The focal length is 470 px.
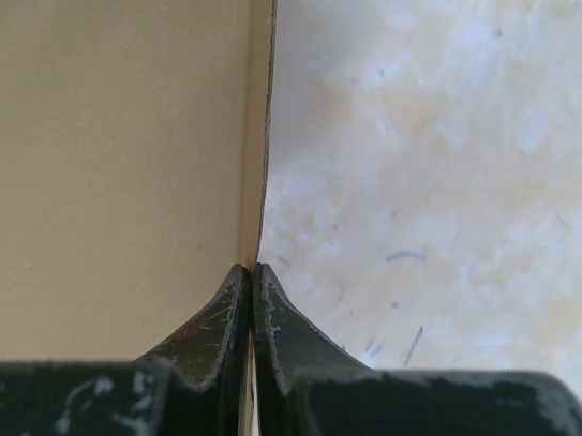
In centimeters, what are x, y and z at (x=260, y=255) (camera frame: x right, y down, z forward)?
(-1.4, 1.7, 21.6)

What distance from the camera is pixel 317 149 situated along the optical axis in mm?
204

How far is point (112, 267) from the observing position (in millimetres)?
195

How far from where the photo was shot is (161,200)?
0.19 metres

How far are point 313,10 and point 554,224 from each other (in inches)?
6.46

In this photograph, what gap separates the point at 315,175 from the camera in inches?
8.18

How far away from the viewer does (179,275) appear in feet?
0.66

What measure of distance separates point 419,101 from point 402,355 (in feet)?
0.44

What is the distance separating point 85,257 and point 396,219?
0.465 ft

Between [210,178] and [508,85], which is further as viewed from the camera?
[508,85]

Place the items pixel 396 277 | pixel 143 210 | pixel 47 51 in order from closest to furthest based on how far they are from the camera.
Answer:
1. pixel 47 51
2. pixel 143 210
3. pixel 396 277

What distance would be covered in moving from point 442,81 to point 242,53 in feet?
0.29

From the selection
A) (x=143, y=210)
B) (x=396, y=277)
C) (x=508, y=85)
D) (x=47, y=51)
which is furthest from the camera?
(x=396, y=277)

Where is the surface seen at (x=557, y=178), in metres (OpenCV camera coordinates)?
(0.131, -0.020, 0.234)

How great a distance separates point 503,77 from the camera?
0.688 feet

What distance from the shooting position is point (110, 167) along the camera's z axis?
0.18 meters

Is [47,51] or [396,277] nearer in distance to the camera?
[47,51]

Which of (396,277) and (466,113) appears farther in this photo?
(396,277)

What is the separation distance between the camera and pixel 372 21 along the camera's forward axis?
189 millimetres

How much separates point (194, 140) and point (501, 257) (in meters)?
0.17

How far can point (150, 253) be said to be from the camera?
196 mm

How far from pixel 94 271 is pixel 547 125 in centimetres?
21.7

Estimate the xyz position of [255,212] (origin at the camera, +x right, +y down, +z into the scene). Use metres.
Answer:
(-0.016, -0.002, 0.201)
